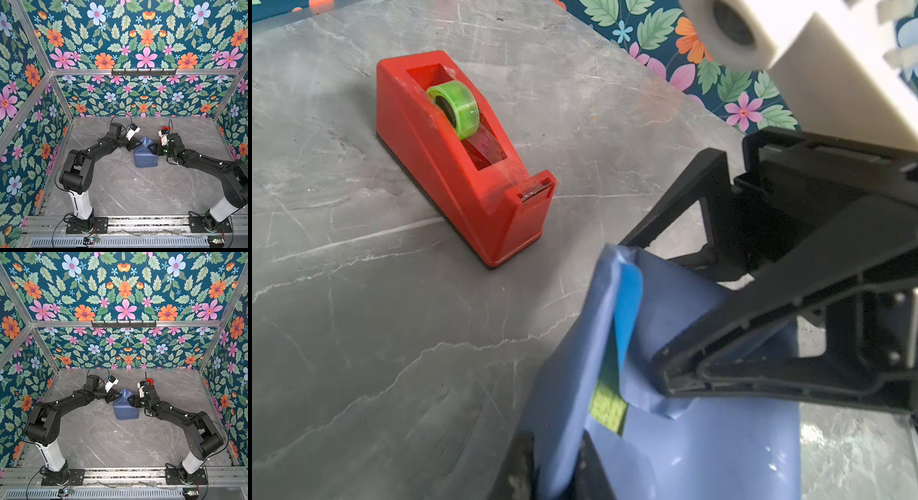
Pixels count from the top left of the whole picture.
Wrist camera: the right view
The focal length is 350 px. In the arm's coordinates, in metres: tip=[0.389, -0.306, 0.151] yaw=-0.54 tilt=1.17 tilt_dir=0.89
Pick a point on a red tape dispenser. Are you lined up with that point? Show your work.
Red tape dispenser: pixel (451, 158)
Spot straight below the gripper: (550, 452)
Offset right in the image ~ -0.049 m
Offset up in the image ~ 0.181 m
Image right, in the arm's axes = (cos(yaw), sin(yaw)) = (cos(-0.54), sin(-0.54)) = (0.858, -0.514)
Image up, in the arm's axes = (-sin(yaw), cos(yaw)) = (0.514, 0.858)
Move = offset right * image right + offset up * image up = -0.049 * (0.858, -0.514) + 0.181 * (0.514, 0.858) = (0.051, 0.180) m
Goal = tip + move = (0.389, -0.306) + (0.051, 0.180) = (0.440, -0.126) m
Length of the move = sqrt(0.051**2 + 0.180**2) = 0.187 m
Lined up (within 0.02 m)? 0.187 >= 0.02, so no
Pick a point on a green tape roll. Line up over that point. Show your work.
Green tape roll: pixel (454, 109)
Spot straight below the gripper: (550, 452)
Offset right in the image ~ -0.053 m
Offset up in the image ~ 0.205 m
Image right, in the arm's axes = (cos(yaw), sin(yaw)) = (cos(-0.54), sin(-0.54)) = (0.858, -0.514)
Image up, in the arm's axes = (-sin(yaw), cos(yaw)) = (0.514, 0.858)
Move = offset right * image right + offset up * image up = -0.053 * (0.858, -0.514) + 0.205 * (0.514, 0.858) = (0.060, 0.203) m
Goal = tip + move = (0.389, -0.306) + (0.060, 0.203) = (0.449, -0.103) m
Length of the move = sqrt(0.060**2 + 0.203**2) = 0.212 m
Lined up already (within 0.02 m)? 0.212 >= 0.02, so no
